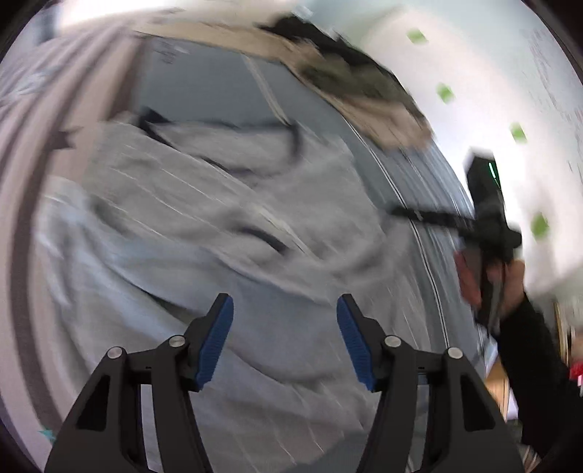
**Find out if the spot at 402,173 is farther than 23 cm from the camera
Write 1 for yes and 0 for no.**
1

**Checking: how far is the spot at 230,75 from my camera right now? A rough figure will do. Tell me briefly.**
The spot at 230,75 sits 33 cm from the camera.

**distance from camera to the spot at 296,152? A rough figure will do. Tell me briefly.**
The camera sees the spot at 296,152 at a depth of 29 cm.

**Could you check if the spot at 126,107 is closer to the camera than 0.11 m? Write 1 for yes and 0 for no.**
0

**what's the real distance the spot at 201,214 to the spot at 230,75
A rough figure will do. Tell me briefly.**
The 3D distance between the spot at 201,214 and the spot at 230,75 comes to 33 cm.

